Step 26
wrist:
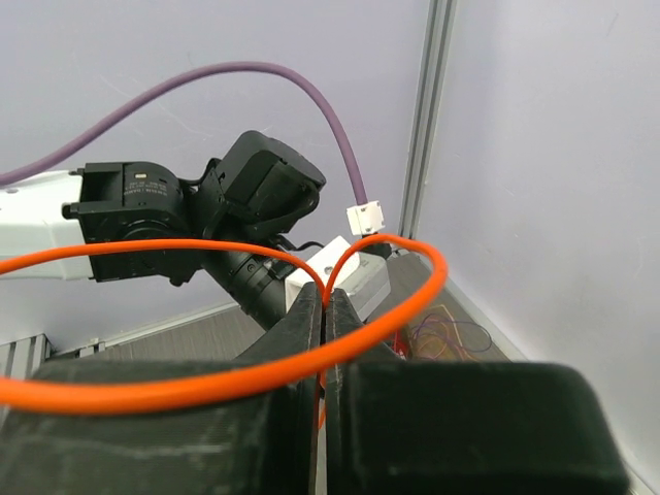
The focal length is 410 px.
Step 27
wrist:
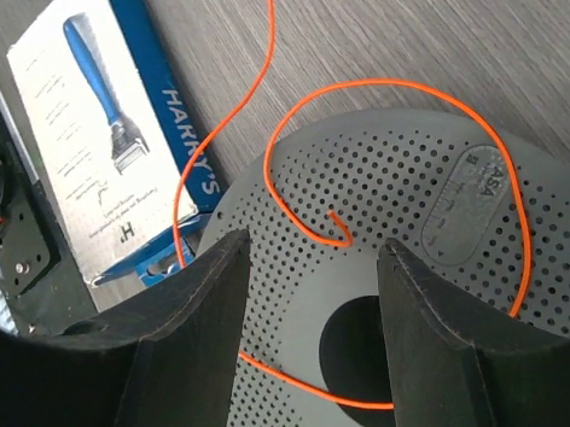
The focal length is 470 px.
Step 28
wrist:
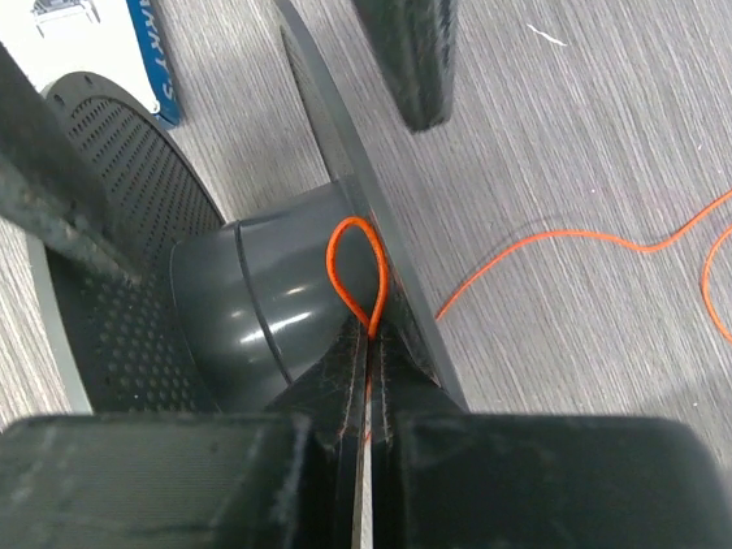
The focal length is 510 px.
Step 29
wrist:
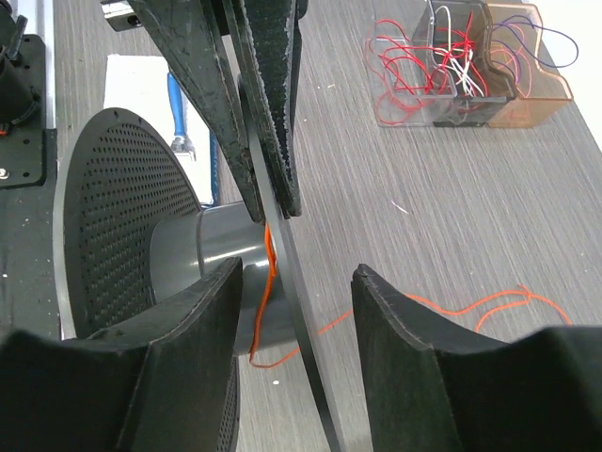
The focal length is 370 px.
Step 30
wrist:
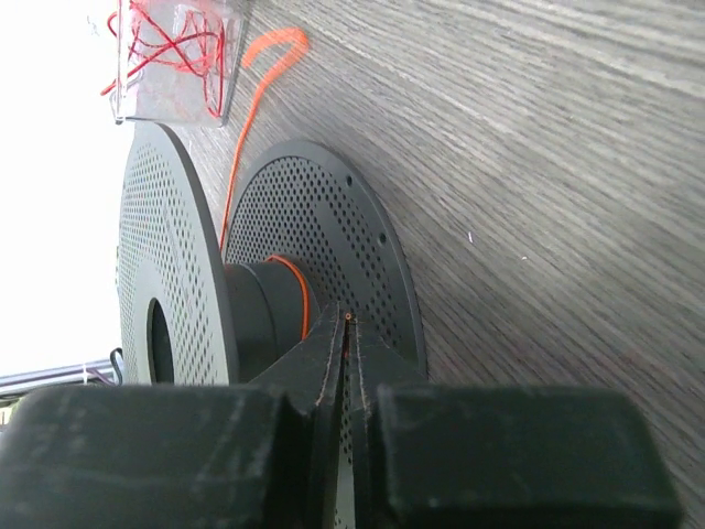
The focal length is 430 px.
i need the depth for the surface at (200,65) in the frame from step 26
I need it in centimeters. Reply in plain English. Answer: The surface at (200,65) in the frame from step 26 appears at a camera distance of 54.0 cm.
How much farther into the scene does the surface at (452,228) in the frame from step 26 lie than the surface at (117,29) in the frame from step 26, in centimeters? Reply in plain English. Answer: Measured from the camera, the surface at (452,228) in the frame from step 26 sits behind the surface at (117,29) in the frame from step 26 by 29.6 cm.
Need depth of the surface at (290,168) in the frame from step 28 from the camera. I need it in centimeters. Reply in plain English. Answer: The picture puts the surface at (290,168) in the frame from step 28 at a depth of 28.9 cm.
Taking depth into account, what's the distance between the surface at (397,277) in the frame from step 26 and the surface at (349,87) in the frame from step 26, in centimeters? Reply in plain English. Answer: Taking depth into account, the surface at (397,277) in the frame from step 26 and the surface at (349,87) in the frame from step 26 are 37.1 cm apart.
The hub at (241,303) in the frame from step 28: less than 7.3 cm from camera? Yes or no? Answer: no
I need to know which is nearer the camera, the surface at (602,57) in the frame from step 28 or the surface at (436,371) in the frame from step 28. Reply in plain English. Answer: From the camera's viewpoint, the closer of the surface at (602,57) in the frame from step 28 and the surface at (436,371) in the frame from step 28 is the surface at (436,371) in the frame from step 28.
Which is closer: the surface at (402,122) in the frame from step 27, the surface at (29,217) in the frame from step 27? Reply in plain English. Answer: When the surface at (402,122) in the frame from step 27 and the surface at (29,217) in the frame from step 27 are compared by distance to the camera, the closer is the surface at (402,122) in the frame from step 27.
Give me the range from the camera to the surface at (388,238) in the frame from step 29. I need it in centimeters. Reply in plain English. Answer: The depth of the surface at (388,238) in the frame from step 29 is 42.8 cm.
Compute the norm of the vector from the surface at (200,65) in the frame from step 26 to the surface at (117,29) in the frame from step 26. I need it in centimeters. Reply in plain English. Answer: Measured in 3D, the distance from the surface at (200,65) in the frame from step 26 to the surface at (117,29) in the frame from step 26 is 10.3 cm.
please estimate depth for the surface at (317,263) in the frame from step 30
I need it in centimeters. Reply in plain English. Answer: The surface at (317,263) in the frame from step 30 sits 17.9 cm from the camera.
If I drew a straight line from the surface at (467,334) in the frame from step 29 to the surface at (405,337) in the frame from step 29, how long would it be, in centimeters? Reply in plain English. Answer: The surface at (405,337) in the frame from step 29 lies at a distance from the surface at (467,334) in the frame from step 29 of about 1.4 cm.
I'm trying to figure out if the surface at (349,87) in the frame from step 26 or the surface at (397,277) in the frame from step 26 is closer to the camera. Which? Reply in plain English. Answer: Comparing the surface at (349,87) in the frame from step 26 and the surface at (397,277) in the frame from step 26, the smaller distance from the camera belongs to the surface at (349,87) in the frame from step 26.
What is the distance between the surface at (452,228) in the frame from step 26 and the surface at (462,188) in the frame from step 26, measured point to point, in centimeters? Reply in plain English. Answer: The 3D distance between the surface at (452,228) in the frame from step 26 and the surface at (462,188) in the frame from step 26 comes to 9.2 cm.
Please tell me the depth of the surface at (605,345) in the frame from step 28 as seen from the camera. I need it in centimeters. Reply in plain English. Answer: In camera coordinates, the surface at (605,345) in the frame from step 28 has a depth of 29.7 cm.
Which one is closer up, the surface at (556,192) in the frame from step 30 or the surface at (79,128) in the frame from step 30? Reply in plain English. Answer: Between the surface at (556,192) in the frame from step 30 and the surface at (79,128) in the frame from step 30, the one more in the foreground is the surface at (556,192) in the frame from step 30.
